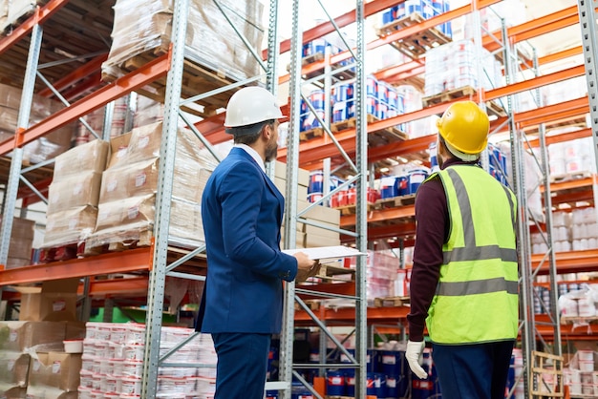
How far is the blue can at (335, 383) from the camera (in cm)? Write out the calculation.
Opposite edges: (335, 370), (335, 396)
Real size ≈ 37.6 cm
Apparent size = 396 − 370 = 26 px
Focal length ≈ 590 px
Depth = focal length × real size ÷ apparent size = 590 × 37.6 ÷ 26 = 853.2 cm
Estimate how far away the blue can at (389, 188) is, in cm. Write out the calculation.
Opposite edges: (388, 176), (388, 198)
Real size ≈ 33.9 cm
Apparent size = 198 − 176 = 22 px
Depth = focal length × real size ÷ apparent size = 590 × 33.9 ÷ 22 = 909.1 cm
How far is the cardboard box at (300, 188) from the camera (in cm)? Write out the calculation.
Opposite edges: (274, 183), (307, 194)
Real size ≈ 40.3 cm
Apparent size = √((307 − 274)² + (194 − 183)²) = 35 px
Depth = focal length × real size ÷ apparent size = 590 × 40.3 ÷ 35 = 679.3 cm
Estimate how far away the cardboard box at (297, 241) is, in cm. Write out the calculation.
Opposite edges: (280, 238), (305, 238)
Real size ≈ 28.5 cm
Apparent size = 305 − 280 = 25 px
Depth = focal length × real size ÷ apparent size = 590 × 28.5 ÷ 25 = 672.6 cm
